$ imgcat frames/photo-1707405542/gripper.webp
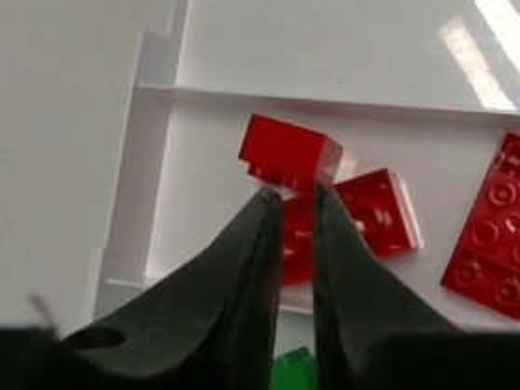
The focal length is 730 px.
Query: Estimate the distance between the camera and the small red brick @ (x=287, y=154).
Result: approx. 28.0 cm
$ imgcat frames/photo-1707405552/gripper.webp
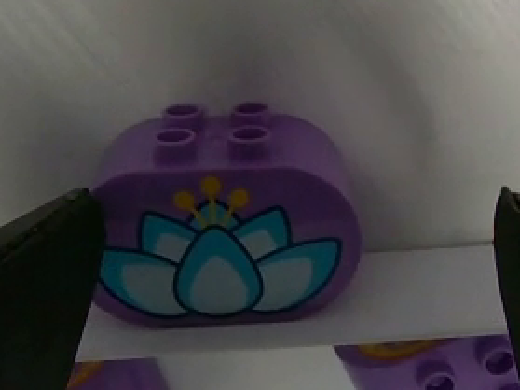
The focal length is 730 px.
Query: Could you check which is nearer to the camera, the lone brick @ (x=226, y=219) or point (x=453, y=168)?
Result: the lone brick @ (x=226, y=219)
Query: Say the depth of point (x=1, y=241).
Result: approx. 11.6 cm
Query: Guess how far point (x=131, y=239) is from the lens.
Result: approx. 15.9 cm
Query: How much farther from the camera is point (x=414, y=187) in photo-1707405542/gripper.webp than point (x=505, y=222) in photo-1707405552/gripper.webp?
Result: 15.6 cm
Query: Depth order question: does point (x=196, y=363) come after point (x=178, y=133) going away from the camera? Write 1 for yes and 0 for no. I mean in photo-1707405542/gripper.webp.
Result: 0
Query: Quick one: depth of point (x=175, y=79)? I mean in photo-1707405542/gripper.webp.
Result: approx. 33.5 cm
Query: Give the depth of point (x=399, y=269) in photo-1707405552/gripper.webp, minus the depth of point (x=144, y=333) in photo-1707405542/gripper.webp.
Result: 10.5 cm
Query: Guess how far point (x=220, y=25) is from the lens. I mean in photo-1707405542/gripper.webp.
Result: approx. 32.9 cm
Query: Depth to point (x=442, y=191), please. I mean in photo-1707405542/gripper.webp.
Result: approx. 29.0 cm
